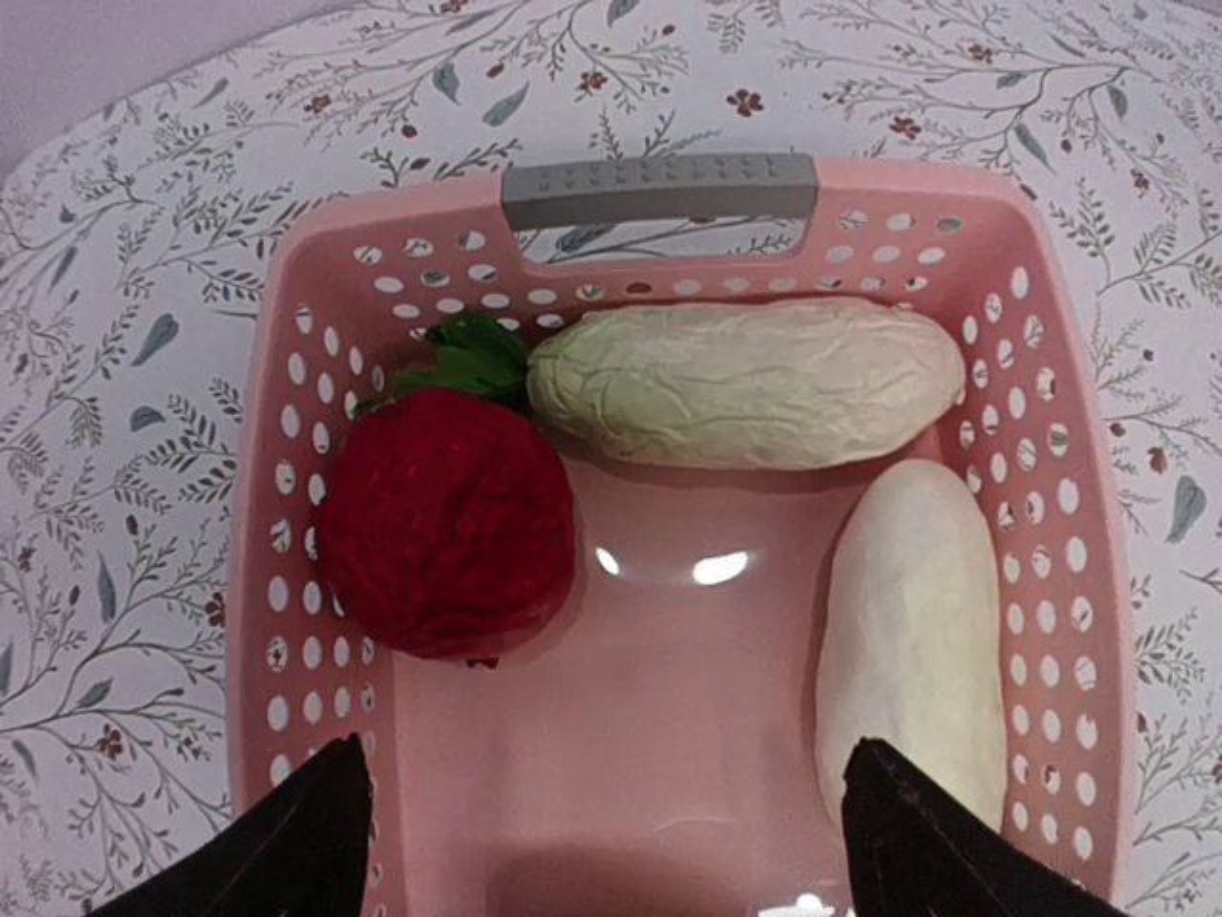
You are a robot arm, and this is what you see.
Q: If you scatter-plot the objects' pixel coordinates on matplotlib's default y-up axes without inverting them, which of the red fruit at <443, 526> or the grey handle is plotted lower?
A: the grey handle
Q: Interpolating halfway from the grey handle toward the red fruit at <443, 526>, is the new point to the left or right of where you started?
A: left
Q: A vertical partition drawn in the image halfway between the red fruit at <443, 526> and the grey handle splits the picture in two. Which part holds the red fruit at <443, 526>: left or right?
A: left
